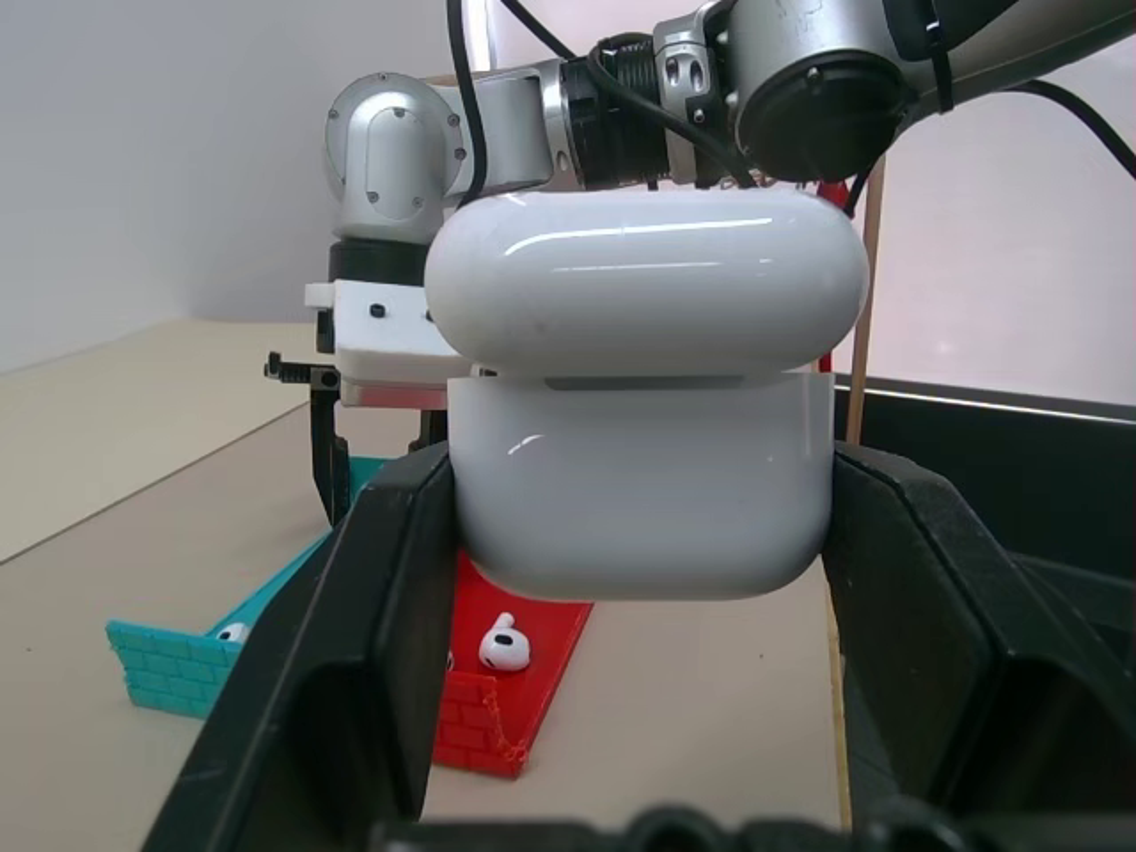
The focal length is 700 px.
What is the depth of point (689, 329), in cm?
7.6
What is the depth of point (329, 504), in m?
0.338
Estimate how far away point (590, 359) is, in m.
0.080
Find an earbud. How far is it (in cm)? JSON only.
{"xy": [503, 652], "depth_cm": 23.3}
